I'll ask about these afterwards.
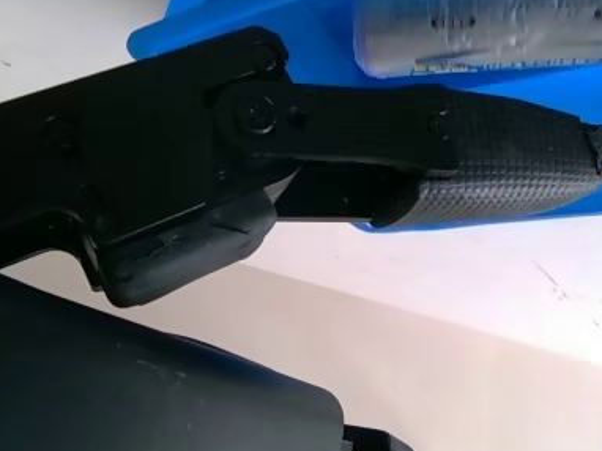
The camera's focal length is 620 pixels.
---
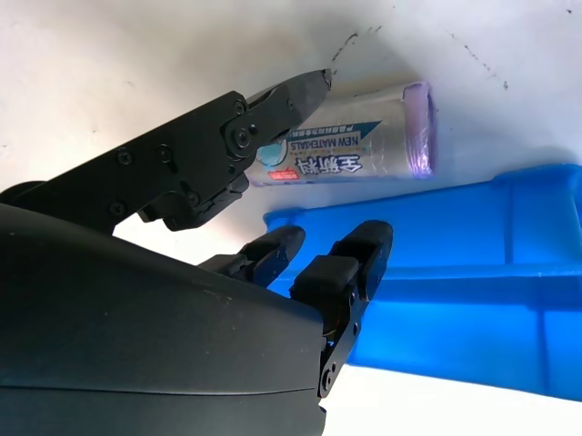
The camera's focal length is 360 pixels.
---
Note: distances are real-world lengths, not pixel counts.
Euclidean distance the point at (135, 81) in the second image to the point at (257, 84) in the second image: 0.099 metres
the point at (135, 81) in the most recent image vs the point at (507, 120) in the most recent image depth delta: 0.067 metres
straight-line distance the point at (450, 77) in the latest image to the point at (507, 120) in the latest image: 0.040 metres
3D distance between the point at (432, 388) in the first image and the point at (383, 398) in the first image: 0.085 metres
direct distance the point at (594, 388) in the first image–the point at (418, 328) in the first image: 0.325 metres
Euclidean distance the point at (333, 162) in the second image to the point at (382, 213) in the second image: 0.082 metres
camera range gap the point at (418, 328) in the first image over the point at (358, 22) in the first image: 0.797 metres
